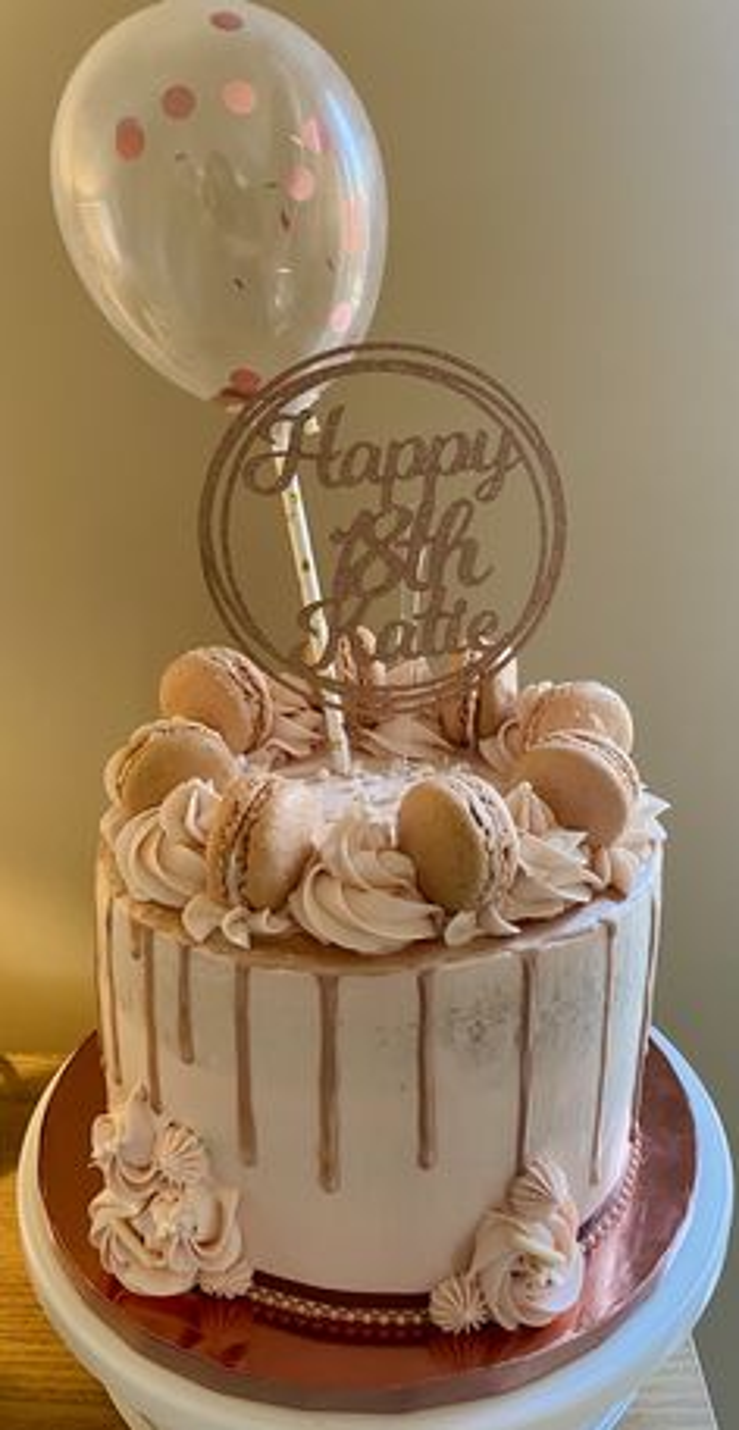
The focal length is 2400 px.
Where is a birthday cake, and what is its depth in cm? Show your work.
Location: (374, 996)
Opposite edges: (342, 1328), (405, 664)
Size in the image = sqrt((405 - 342)^2 + (1328 - 664)^2) = 667 px
Actual size ≈ 22.2 cm
Depth = focal length * actual size / size in the image = 2400 * 22.2 / 667 = 79.9 cm
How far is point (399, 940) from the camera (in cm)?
76.8
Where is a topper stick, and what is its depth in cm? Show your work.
Location: (311, 599)
Opposite edges: (280, 423), (346, 774)
Size in the image = sqrt((346 - 280)^2 + (774 - 423)^2) = 357 px
Actual size ≈ 12.9 cm
Depth = focal length * actual size / size in the image = 2400 * 12.9 / 357 = 86.7 cm
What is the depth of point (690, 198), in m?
0.985
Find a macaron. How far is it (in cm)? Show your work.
Location: (458, 840)
Opposite edges: (433, 777), (483, 902)
Size in the image = sqrt((483 - 433)^2 + (902 - 777)^2) = 135 px
Actual size ≈ 4.3 cm
Depth = focal length * actual size / size in the image = 2400 * 4.3 / 135 = 76.4 cm
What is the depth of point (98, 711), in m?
1.061
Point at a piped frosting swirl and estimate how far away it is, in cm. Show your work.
Location: (361, 890)
Opposite edges: (327, 837), (399, 946)
Size in the image = sqrt((399 - 327)^2 + (946 - 837)^2) = 131 px
Actual size ≈ 4.2 cm
Depth = focal length * actual size / size in the image = 2400 * 4.2 / 131 = 76.9 cm
